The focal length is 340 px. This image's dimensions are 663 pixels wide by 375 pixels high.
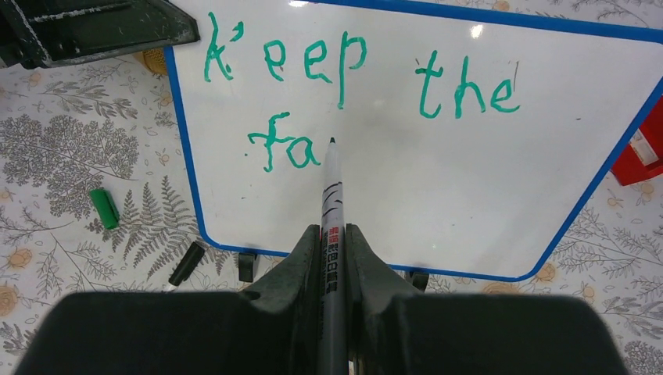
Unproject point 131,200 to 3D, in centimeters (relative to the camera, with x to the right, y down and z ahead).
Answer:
(-20.2, 0.9, 33.3)

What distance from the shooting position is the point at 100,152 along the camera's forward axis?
1.127 feet

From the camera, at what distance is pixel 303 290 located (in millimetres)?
79

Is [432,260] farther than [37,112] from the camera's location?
No

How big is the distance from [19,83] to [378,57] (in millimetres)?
397

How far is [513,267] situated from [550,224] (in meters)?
0.05

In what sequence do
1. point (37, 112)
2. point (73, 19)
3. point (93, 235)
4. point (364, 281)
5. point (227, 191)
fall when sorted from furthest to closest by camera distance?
1. point (37, 112)
2. point (93, 235)
3. point (227, 191)
4. point (73, 19)
5. point (364, 281)

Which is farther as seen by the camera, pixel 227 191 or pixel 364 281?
pixel 227 191

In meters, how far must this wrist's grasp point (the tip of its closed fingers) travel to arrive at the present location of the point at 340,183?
0.03

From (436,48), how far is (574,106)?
98mm

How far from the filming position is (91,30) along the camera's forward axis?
188 millimetres

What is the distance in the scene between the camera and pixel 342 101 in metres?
0.22

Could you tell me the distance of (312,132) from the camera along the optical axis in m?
0.23

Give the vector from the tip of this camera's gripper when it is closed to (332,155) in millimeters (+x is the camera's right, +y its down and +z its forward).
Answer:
(0, -37, 33)

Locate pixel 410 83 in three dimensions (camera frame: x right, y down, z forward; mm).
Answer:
(46, -66, 209)

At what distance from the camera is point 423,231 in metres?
0.28

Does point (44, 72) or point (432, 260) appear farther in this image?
point (44, 72)

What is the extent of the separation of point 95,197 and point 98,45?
18.3cm

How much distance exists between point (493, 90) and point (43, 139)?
422 mm

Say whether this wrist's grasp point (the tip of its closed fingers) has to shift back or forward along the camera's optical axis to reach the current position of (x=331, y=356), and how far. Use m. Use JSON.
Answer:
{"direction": "back", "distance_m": 0.060}

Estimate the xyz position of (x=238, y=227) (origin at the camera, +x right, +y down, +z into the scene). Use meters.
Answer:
(-0.083, 0.032, 0.291)

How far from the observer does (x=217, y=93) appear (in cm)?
22.2

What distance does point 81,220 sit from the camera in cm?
32.7

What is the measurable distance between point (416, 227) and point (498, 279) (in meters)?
0.10

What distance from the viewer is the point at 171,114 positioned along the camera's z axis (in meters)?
0.35

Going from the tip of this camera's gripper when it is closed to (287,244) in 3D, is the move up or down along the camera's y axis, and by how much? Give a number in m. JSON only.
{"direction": "down", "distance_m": 0.028}

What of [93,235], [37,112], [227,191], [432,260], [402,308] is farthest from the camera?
[37,112]
